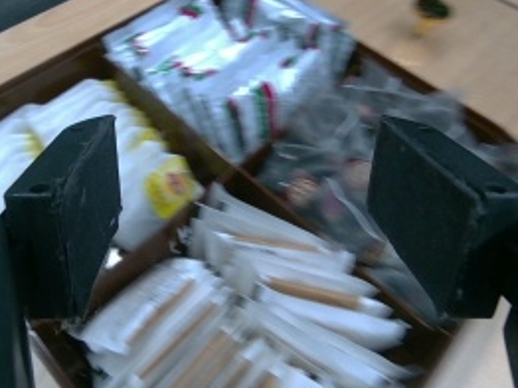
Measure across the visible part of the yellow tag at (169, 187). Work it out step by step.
True size ≈ 2.9 cm
Edge pixels: (151, 201), (189, 173)
Size in the image = √((189 - 151)² + (201 - 173)²) = 47 px
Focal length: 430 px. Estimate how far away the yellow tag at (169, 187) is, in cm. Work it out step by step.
Depth = focal length × true size / size in the image = 430 × 2.9 / 47 = 26.5 cm
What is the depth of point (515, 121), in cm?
33.4
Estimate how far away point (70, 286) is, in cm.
7.6
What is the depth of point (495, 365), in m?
0.230
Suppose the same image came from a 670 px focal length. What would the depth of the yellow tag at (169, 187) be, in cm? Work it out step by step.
Depth = focal length × true size / size in the image = 670 × 2.9 / 47 = 41.3 cm
